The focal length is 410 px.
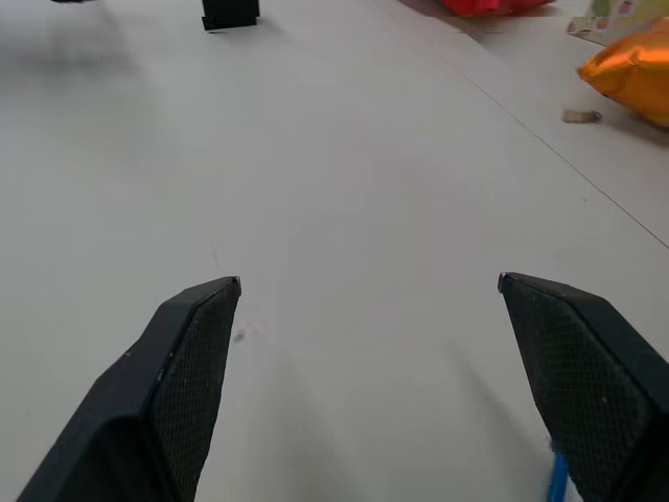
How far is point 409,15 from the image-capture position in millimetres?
421

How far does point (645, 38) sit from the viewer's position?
0.851 ft

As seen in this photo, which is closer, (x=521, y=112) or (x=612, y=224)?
(x=612, y=224)

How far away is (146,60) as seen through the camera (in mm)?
332

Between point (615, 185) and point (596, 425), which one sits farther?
point (615, 185)

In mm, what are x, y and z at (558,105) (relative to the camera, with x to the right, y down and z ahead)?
(178, -113, 317)

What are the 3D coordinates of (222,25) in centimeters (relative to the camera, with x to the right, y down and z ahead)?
(-9.8, -20.6, 37.2)

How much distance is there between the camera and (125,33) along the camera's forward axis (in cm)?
36.0

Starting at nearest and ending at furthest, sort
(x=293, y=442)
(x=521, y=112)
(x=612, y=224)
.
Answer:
(x=293, y=442)
(x=612, y=224)
(x=521, y=112)

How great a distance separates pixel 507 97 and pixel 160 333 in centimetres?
33.0

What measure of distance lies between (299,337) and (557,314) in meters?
0.10

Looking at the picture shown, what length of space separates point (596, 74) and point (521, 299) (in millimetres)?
247

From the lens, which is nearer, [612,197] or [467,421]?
[467,421]

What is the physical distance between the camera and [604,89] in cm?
26.9

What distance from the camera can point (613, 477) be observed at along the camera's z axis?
0.205 feet

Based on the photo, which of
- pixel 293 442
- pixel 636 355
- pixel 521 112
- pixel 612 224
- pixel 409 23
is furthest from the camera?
pixel 409 23

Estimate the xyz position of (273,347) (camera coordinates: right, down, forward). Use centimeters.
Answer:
(-2.1, 3.7, 15.8)

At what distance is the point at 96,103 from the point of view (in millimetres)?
283

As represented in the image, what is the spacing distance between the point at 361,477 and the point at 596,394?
0.272 ft

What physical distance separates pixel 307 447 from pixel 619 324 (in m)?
0.09

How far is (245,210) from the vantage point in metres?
0.22

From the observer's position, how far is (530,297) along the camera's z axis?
89 mm

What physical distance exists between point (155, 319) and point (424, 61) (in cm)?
35.1
